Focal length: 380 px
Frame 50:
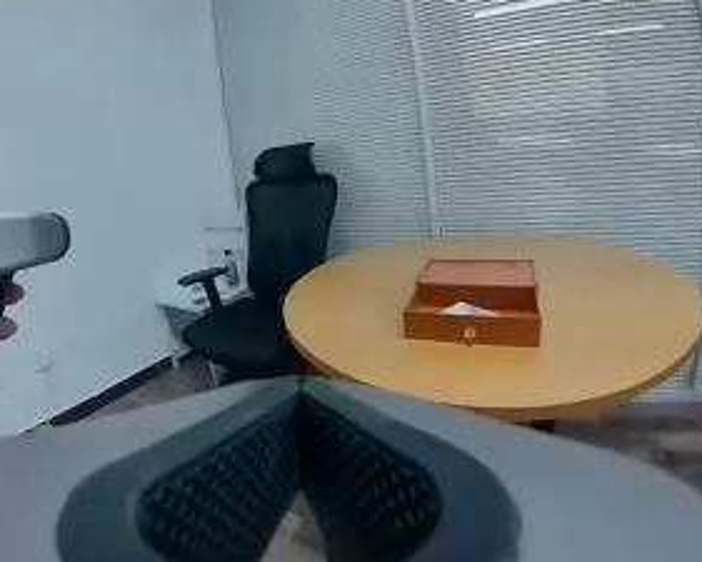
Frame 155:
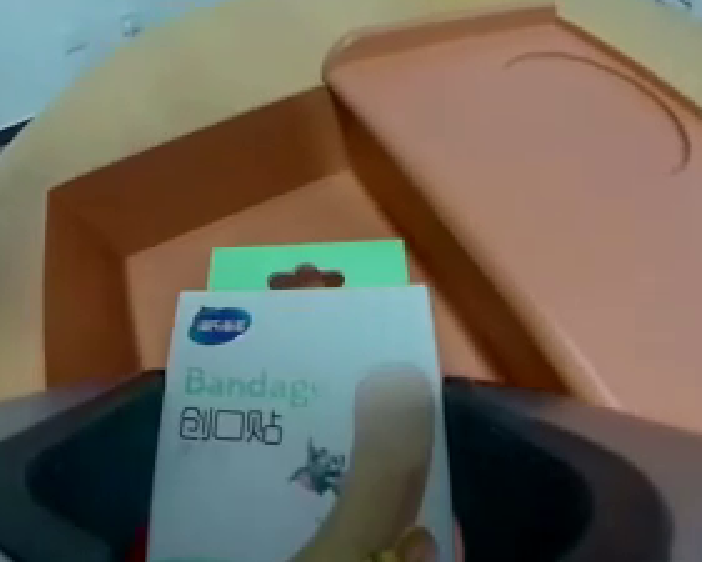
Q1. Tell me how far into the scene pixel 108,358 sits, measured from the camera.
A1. Approximately 0.13m

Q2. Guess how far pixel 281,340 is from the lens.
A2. Approximately 0.10m

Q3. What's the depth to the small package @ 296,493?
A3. Approximately 0.08m

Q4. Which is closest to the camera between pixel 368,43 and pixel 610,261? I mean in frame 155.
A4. Pixel 610,261

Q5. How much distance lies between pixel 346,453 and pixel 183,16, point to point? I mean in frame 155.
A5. Approximately 0.45m

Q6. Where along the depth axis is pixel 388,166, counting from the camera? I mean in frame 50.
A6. Approximately 1.60m

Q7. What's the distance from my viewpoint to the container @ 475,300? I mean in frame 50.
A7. Approximately 0.78m

